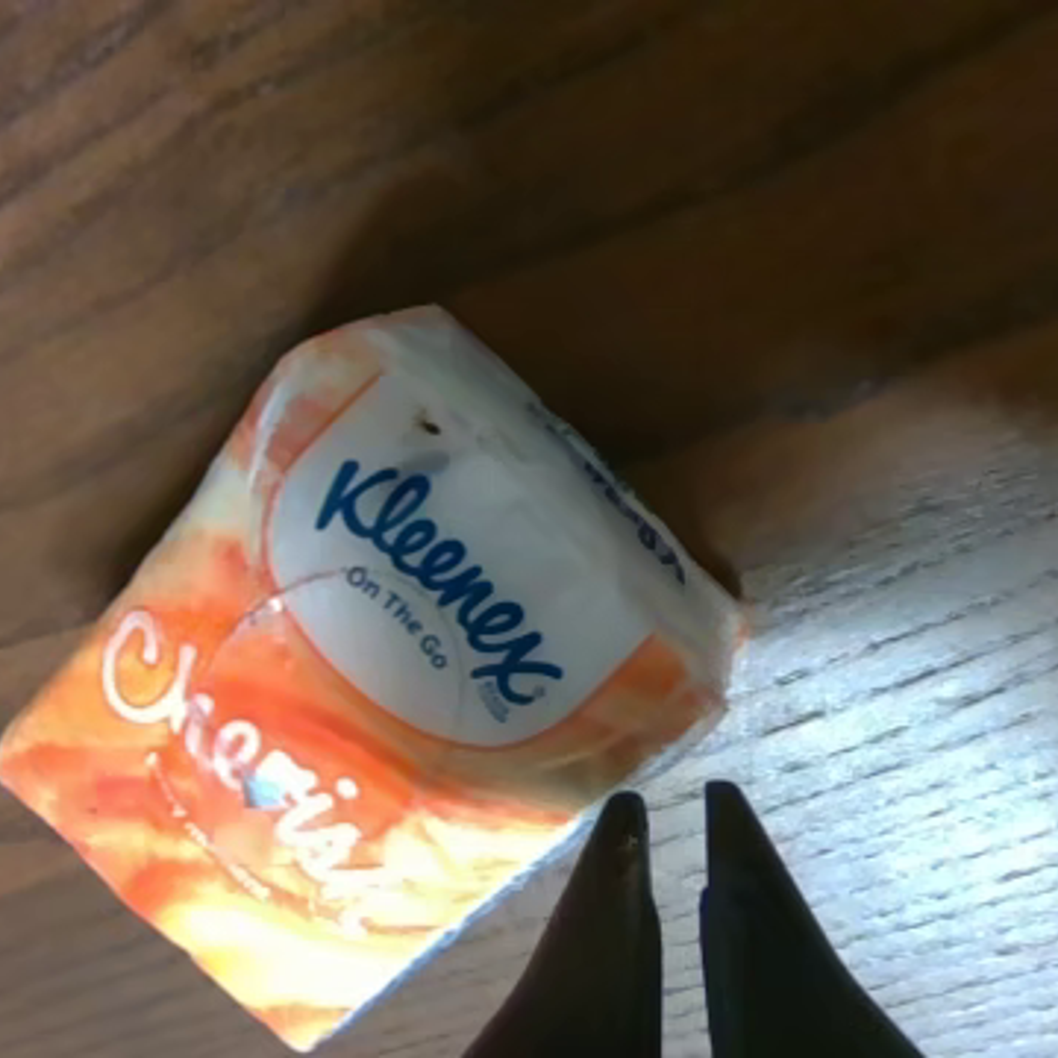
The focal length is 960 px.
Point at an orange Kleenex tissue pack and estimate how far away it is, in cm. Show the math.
Location: (383, 733)
Edge pixels: (186, 509), (551, 859)
Apparent span = sqrt((551 - 186)**2 + (859 - 509)**2) = 506 px
True span ~ 5.2 cm
Depth = focal length * true span / apparent span = 960 * 5.2 / 506 = 9.9 cm
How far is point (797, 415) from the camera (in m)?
0.107
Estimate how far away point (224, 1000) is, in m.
0.152
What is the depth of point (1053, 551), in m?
0.107
